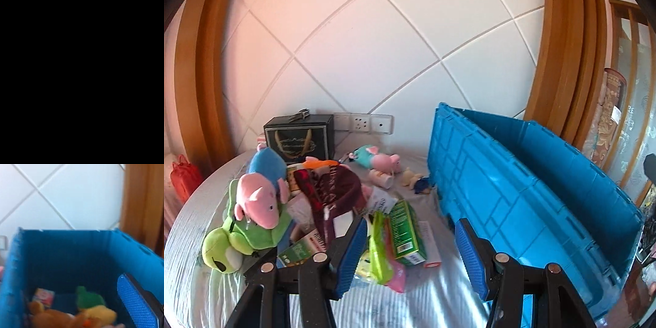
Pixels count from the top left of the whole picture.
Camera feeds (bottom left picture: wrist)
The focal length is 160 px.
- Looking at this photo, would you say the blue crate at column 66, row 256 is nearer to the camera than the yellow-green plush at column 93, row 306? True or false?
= false
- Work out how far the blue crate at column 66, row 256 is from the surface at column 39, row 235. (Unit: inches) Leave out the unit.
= 5
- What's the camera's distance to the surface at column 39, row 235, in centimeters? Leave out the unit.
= 57
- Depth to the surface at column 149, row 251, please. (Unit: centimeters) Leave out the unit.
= 46
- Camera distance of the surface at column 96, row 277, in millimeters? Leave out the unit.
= 700
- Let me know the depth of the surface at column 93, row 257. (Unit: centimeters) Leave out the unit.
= 67
